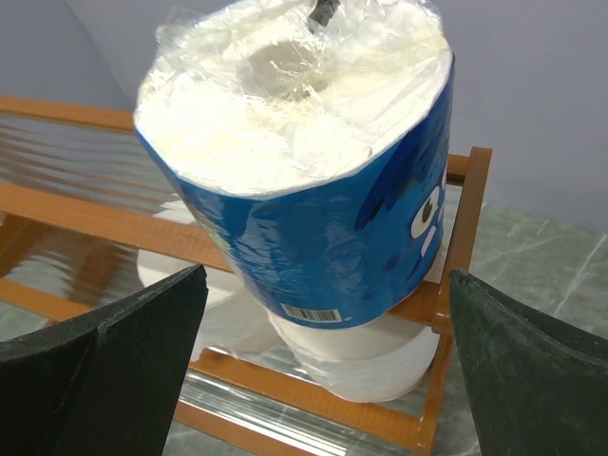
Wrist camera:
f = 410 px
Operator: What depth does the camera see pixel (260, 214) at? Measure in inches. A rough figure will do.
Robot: That's 5 in.
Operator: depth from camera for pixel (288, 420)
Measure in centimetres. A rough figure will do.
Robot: I'd say 45 cm.
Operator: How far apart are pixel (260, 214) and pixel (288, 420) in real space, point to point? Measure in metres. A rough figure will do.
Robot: My estimate is 0.40 m.
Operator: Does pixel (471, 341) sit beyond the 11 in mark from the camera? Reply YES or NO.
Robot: NO
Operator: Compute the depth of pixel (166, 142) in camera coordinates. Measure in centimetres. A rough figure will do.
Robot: Close to 13 cm.
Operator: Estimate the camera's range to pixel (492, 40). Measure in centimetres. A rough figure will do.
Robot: The camera is 38 cm from pixel (492, 40).
